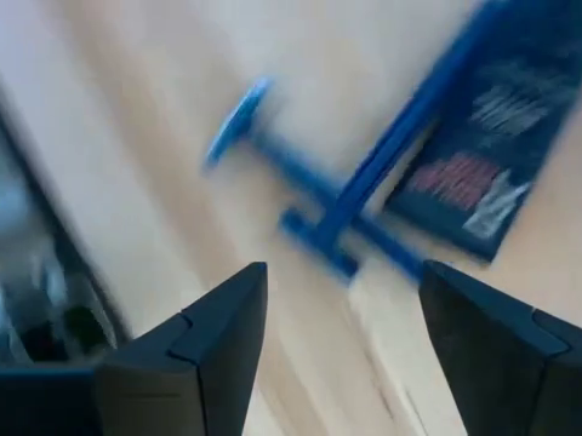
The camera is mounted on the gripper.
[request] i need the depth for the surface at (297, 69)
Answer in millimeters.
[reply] Approximately 167 millimeters
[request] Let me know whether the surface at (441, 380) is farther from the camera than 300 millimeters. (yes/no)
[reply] No
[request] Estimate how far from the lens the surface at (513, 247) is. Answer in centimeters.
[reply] Approximately 15 centimeters
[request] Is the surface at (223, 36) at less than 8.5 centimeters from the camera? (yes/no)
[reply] No
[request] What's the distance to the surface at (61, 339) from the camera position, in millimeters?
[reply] Approximately 202 millimeters
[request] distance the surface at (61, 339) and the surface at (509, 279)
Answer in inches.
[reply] Approximately 8 inches
